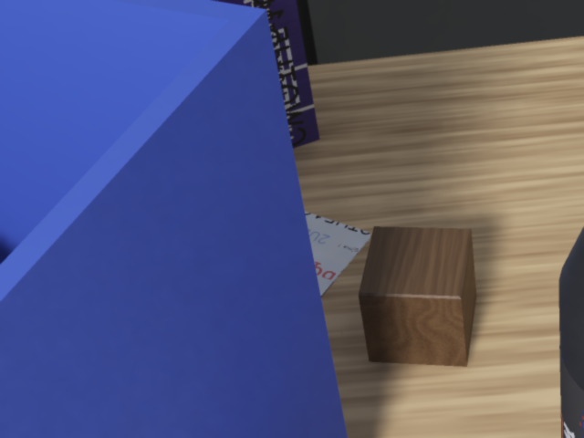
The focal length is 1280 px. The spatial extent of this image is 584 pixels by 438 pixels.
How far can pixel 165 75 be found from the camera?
1.213 feet

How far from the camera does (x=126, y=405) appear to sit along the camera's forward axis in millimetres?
325

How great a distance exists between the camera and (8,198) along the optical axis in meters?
0.453

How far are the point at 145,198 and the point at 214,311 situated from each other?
0.179ft

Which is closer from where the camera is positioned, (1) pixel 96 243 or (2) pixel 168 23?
(1) pixel 96 243

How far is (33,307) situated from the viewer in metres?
0.283

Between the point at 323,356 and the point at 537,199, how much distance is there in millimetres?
210

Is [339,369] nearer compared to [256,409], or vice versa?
[256,409]

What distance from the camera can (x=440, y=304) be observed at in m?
0.508

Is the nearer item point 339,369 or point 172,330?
point 172,330

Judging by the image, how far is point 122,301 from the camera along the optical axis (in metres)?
0.313

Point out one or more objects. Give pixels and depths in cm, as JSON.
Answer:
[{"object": "block", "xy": [419, 296], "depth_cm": 50.7}]

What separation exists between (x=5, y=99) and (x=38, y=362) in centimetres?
15.0

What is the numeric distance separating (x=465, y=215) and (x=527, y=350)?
0.090m

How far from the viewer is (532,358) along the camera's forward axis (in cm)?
52.8

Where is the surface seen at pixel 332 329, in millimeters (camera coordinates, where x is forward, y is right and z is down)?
(557, 18, 48)

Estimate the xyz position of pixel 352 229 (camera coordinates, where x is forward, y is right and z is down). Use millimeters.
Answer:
(603, 29, 5)

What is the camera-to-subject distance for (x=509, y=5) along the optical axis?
6.954 feet
